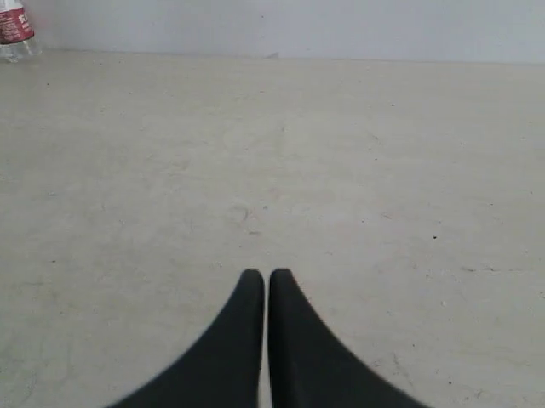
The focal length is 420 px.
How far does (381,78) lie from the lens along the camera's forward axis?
58.5cm

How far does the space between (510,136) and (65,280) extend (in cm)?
44.9

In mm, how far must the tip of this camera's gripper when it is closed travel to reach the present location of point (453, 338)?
200

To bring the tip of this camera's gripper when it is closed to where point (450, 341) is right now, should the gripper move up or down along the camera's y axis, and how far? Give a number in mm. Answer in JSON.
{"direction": "down", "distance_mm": 66}

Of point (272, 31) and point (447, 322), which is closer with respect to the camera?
point (447, 322)

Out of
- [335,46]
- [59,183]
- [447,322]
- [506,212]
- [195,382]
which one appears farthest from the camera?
[335,46]

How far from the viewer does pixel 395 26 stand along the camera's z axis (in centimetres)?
59.2

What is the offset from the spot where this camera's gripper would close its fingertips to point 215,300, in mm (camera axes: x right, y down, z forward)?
(-40, 52, 189)

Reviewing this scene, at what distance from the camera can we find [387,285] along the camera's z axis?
1.006 feet

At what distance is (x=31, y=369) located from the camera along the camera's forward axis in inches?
10.96

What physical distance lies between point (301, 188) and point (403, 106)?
0.20 metres

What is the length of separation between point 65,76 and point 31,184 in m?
0.31

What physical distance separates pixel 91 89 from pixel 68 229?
0.32 meters

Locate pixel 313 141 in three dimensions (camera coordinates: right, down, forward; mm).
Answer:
(48, -51, 470)

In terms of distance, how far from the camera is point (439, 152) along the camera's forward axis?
434 mm

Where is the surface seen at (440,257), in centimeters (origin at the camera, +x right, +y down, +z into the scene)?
(12.9, 5.4, 32.2)

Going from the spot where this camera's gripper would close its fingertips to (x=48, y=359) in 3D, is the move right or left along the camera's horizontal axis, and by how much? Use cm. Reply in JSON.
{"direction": "left", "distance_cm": 14.8}

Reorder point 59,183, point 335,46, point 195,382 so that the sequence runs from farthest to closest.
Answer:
point 335,46 → point 59,183 → point 195,382

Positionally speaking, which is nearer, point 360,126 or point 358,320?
point 358,320

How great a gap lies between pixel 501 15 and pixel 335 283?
17.79 inches

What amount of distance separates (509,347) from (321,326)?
232 mm

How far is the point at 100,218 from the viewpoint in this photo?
1.300ft

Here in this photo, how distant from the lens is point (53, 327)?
0.30 meters

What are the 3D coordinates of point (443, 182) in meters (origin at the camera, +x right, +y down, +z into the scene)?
(0.161, -0.004, 0.394)

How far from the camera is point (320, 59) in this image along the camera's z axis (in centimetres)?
65.3

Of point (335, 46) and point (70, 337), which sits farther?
point (335, 46)

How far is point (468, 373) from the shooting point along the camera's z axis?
25.0cm
